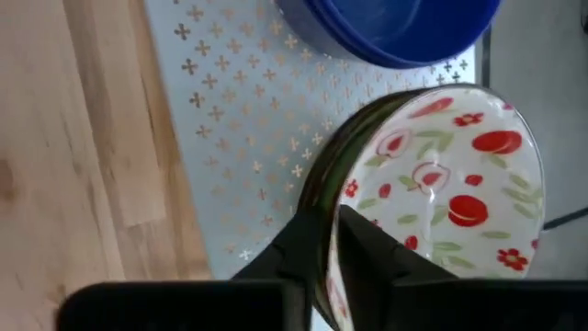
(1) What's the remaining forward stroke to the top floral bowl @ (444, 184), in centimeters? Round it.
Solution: about 5 cm
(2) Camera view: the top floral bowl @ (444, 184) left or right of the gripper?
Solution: right
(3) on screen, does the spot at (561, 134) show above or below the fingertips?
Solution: above
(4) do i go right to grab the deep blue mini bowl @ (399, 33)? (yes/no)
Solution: yes
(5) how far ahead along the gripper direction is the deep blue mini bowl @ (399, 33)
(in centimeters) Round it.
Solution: about 9 cm
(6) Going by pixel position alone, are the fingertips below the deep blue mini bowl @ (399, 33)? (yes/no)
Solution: yes
